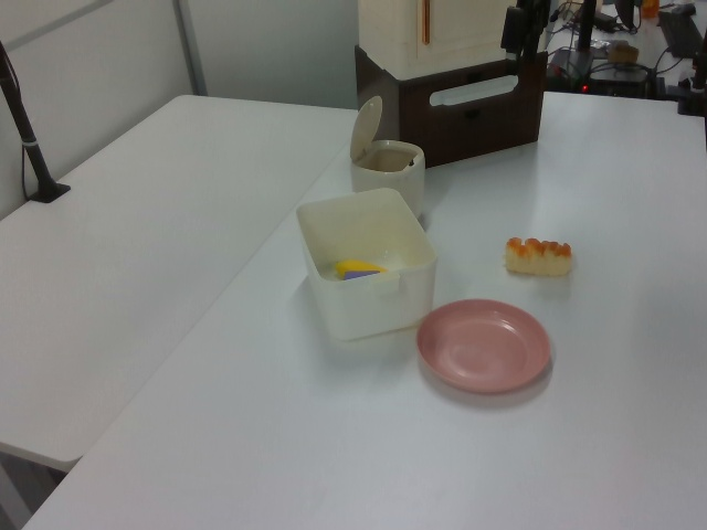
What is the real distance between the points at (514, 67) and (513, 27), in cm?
7.0
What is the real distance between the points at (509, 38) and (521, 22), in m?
0.041
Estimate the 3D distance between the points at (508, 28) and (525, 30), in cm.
3.8
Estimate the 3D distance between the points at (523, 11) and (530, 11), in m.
0.040
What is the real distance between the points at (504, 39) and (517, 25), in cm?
2.7
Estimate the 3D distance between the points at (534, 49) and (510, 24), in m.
0.127
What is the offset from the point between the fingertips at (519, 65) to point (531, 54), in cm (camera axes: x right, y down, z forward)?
2.6, -2.6, 2.5
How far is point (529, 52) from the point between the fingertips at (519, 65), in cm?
4.5
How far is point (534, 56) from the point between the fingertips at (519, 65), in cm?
4.5
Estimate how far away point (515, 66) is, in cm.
104.7
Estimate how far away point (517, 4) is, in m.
1.009
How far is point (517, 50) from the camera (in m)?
1.016
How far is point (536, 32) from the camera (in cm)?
109.7
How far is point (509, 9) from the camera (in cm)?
99.1
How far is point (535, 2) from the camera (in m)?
1.021
